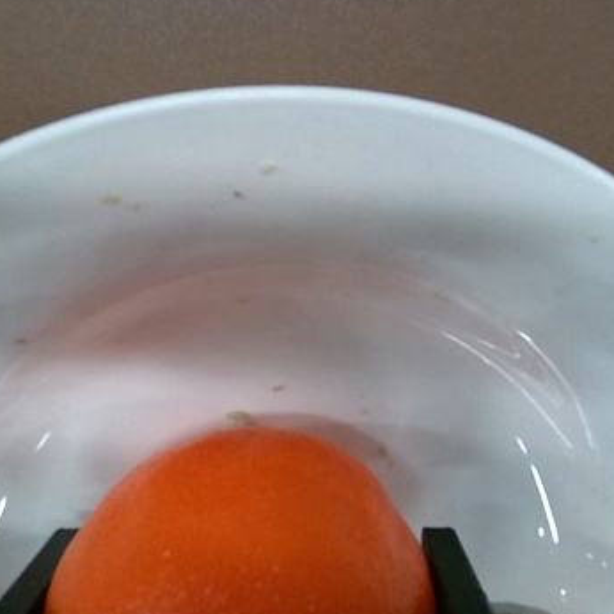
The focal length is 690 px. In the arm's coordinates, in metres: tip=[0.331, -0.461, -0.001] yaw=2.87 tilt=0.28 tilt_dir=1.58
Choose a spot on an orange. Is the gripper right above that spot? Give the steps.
Orange: at (247, 574)
Spot straight below the gripper: (255, 553)
Offset right in the image: about 0.000 m
Offset up in the image: about 0.038 m (measured in the arm's xy plane; from this camera angle, the point appears below the landing spot)
Image right, in the arm's axes = (cos(yaw), sin(yaw)) = (cos(2.87), sin(2.87)) = (-0.963, 0.268)
Image up, in the arm's axes = (-sin(yaw), cos(yaw)) = (-0.268, -0.963)
Move = offset right * image right + offset up * image up = 0.000 * (-0.963, 0.268) + 0.038 * (-0.268, -0.963) = (-0.010, -0.037) m
Goal = tip + move = (0.331, -0.461) + (-0.010, -0.037) = (0.321, -0.498) m
Distance to move = sqrt((-0.010)^2 + (-0.037)^2) = 0.038 m
Lined up (within 0.02 m)? 0.038 >= 0.02, so no
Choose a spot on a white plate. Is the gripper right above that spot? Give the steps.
White plate: at (396, 268)
Spot straight below the gripper: (255, 553)
Offset right in the image: about 0.031 m
Offset up in the image: about 0.071 m
Image right, in the arm's axes = (cos(yaw), sin(yaw)) = (cos(2.87), sin(2.87)) = (-0.963, 0.268)
Image up, in the arm's axes = (-sin(yaw), cos(yaw)) = (-0.268, -0.963)
Move = offset right * image right + offset up * image up = 0.031 * (-0.963, 0.268) + 0.071 * (-0.268, -0.963) = (-0.049, -0.060) m
Goal = tip + move = (0.331, -0.461) + (-0.049, -0.060) = (0.282, -0.521) m
Distance to move = sqrt((-0.049)^2 + (-0.060)^2) = 0.077 m
Lined up (within 0.02 m)? 0.077 >= 0.02, so no
